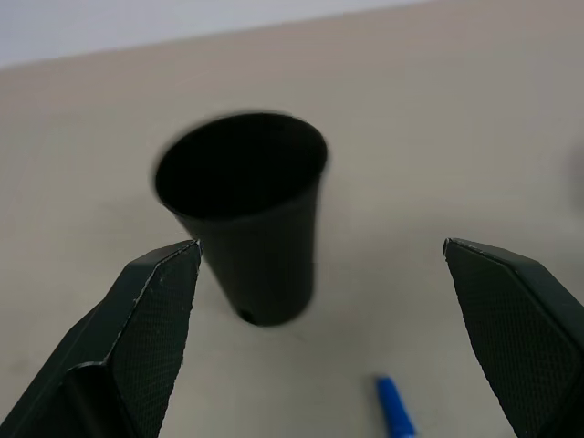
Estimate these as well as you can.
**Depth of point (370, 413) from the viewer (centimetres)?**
18.7cm

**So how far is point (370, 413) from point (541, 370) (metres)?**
0.143m

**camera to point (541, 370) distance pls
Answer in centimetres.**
6.4cm

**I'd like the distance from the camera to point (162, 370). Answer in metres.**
0.074m

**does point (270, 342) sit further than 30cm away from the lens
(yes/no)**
no

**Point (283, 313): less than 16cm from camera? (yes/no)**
no

